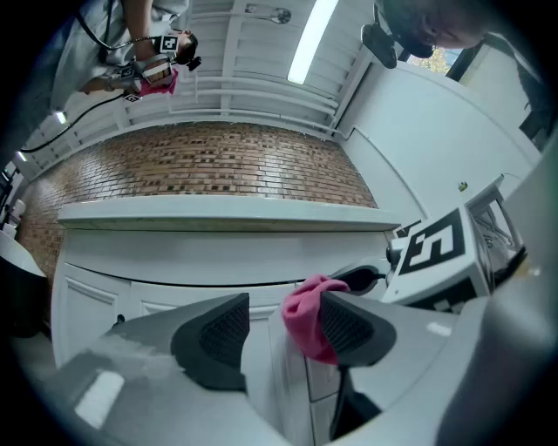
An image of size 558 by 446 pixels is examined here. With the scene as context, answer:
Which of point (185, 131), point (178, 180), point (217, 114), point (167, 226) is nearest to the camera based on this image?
point (167, 226)

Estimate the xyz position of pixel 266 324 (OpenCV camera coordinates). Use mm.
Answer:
(-23, 148, 166)

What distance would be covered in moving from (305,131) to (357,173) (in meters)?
0.97

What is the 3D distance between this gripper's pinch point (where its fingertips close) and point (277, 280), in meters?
0.10

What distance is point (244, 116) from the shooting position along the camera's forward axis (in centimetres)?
136.4

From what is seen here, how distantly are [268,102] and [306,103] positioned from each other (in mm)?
522

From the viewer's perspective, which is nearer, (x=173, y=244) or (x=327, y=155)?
(x=173, y=244)

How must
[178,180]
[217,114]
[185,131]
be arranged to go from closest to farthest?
1. [178,180]
2. [185,131]
3. [217,114]

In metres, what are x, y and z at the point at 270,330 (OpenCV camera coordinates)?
(-0.016, 0.156, 0.162)

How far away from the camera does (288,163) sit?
3.795ft

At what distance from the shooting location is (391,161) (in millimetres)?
1074

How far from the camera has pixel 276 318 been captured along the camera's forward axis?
0.17 metres

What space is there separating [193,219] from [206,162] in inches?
38.85

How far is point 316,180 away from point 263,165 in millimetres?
488

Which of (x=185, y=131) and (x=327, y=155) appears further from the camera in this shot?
(x=327, y=155)

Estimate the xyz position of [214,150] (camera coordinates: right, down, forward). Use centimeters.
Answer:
(-59.0, -65.2, 98.6)

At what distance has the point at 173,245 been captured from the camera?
0.592ft

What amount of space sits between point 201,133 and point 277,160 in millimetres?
854

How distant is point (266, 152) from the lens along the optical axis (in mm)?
1146

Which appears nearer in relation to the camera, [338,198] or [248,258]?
[248,258]

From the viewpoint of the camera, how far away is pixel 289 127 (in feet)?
5.21

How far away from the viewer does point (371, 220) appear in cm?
26.5

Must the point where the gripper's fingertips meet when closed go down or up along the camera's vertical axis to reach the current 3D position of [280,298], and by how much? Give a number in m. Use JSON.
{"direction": "down", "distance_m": 0.060}

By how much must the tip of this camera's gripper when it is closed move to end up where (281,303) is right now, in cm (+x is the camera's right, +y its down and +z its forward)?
(-0.9, 6.7, 7.3)

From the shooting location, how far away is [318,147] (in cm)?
150.5

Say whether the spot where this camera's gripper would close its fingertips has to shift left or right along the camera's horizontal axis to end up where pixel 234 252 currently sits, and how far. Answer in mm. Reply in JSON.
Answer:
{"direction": "left", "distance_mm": 85}

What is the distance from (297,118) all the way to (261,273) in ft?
6.79
